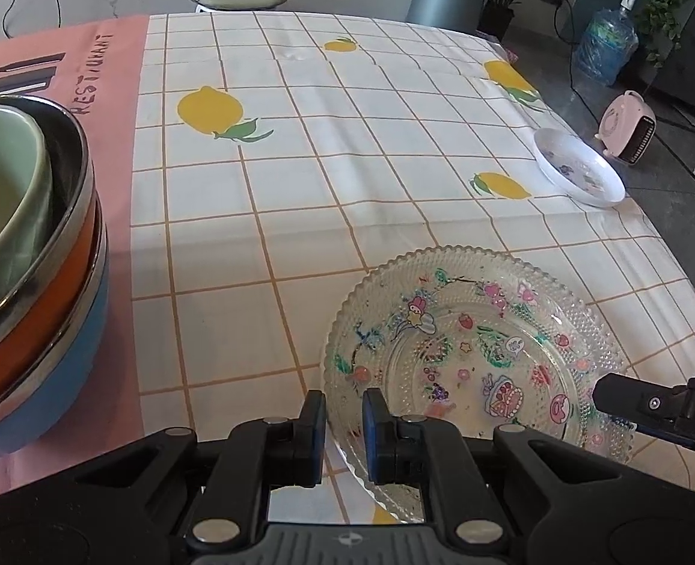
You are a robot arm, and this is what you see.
Distance of pixel (517, 270) from the lens? -> Close to 210 mm.
Distance of pixel (193, 343) from the lens? -> Close to 184 mm.
Distance of pixel (514, 46) from the lens? -> Close to 1765 mm.
